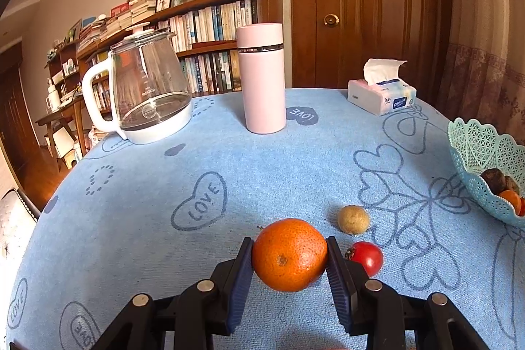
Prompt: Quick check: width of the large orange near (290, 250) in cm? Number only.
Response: 3.6

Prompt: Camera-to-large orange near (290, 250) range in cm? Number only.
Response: 10.0

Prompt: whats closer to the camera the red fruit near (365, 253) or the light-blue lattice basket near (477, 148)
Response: red fruit

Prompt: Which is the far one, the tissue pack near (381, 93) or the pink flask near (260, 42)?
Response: tissue pack

